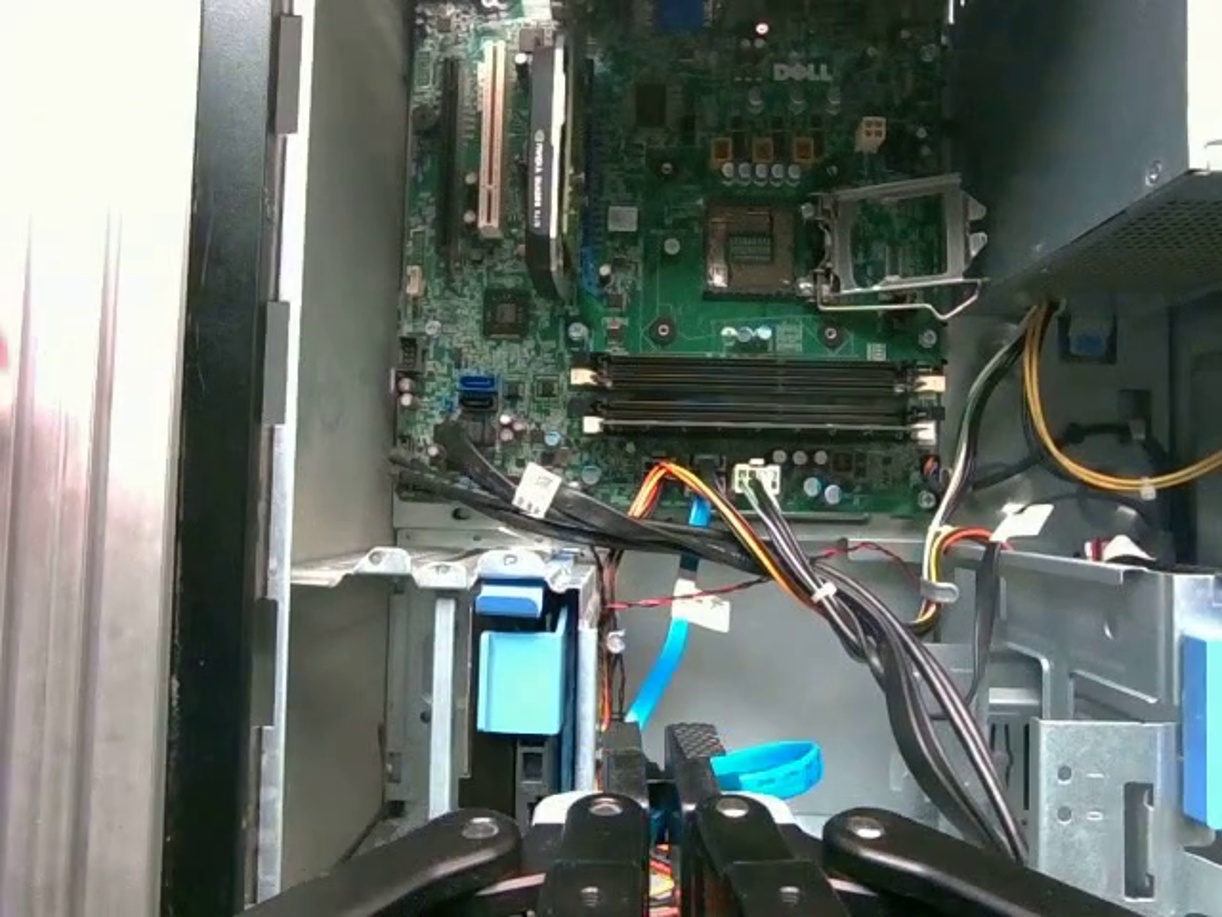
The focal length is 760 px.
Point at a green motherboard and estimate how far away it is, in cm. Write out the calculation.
Position in the image: (747, 209)
Opposite edges: (406, 235), (946, 261)
Apparent span = √((946 − 406)² + (261 − 235)²) = 541 px
Real span ≈ 23.9 cm
Distance = focal length × real span / apparent span = 760 × 23.9 / 541 = 33.6 cm
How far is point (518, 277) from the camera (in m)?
0.345
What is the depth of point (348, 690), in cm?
30.2
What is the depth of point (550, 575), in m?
0.202
